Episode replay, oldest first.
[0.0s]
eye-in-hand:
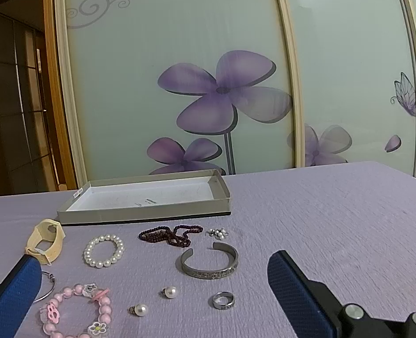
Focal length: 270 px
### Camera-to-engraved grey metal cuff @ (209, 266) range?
I'd estimate 301 millimetres.

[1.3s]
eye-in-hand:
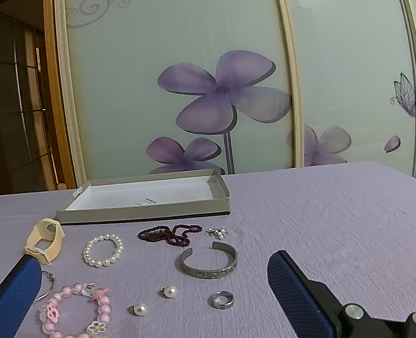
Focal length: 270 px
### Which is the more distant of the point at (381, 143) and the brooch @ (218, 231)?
the point at (381, 143)

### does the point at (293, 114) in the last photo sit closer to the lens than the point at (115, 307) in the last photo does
no

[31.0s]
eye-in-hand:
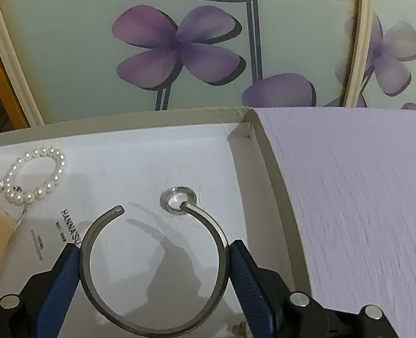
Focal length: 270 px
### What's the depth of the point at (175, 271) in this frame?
Depth: 149 millimetres.

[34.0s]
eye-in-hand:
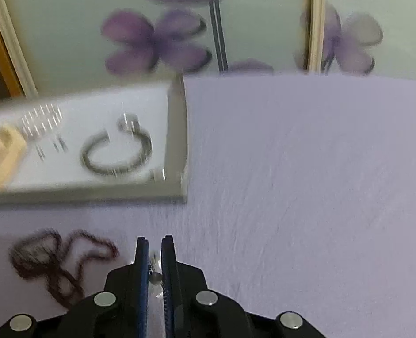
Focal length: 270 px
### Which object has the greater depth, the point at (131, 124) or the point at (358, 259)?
The point at (131, 124) lies farther out.

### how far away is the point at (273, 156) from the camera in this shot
About 244 millimetres from the camera.

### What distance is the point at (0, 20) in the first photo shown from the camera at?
Depth: 1621 millimetres.

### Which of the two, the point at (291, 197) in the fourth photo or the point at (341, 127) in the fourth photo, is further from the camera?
That would be the point at (341, 127) in the fourth photo.

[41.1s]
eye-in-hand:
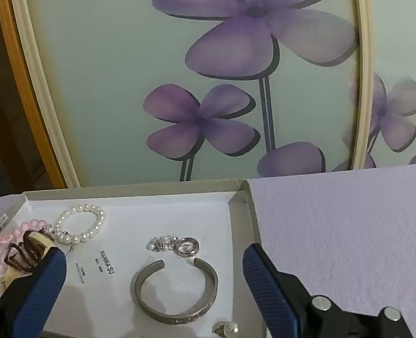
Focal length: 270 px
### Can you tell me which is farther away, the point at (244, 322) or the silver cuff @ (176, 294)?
The silver cuff @ (176, 294) is more distant.

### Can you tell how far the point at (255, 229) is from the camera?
The point at (255, 229) sits about 238 millimetres away.

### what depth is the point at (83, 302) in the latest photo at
I'd say 196 millimetres.

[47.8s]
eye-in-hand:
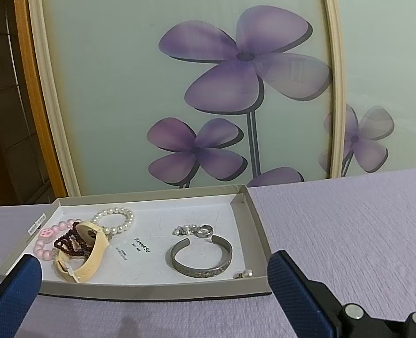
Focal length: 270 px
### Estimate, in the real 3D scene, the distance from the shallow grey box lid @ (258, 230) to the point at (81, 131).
The distance is about 609 millimetres.

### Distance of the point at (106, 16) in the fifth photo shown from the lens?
Looks like 518 millimetres.

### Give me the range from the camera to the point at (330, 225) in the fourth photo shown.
The camera is 187 millimetres from the point at (330, 225) in the fourth photo shown.

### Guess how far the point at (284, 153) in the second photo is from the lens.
The camera is 1015 millimetres from the point at (284, 153) in the second photo.

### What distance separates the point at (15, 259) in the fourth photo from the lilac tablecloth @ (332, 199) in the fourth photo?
Straight line: 257 millimetres.

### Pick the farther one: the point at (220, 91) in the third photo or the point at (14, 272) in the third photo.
The farther one is the point at (220, 91) in the third photo.

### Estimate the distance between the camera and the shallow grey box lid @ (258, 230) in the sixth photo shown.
I'd say 309 millimetres.

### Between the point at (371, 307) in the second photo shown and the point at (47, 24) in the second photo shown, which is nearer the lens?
The point at (371, 307) in the second photo shown is closest.

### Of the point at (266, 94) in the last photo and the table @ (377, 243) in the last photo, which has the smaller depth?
The nearer one is the table @ (377, 243) in the last photo.

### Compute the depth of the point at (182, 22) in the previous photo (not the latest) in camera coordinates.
Maybe 536 millimetres.

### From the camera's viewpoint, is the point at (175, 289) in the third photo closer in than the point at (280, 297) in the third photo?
no

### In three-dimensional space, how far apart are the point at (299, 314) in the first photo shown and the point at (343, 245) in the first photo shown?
About 281 millimetres, straight-line.

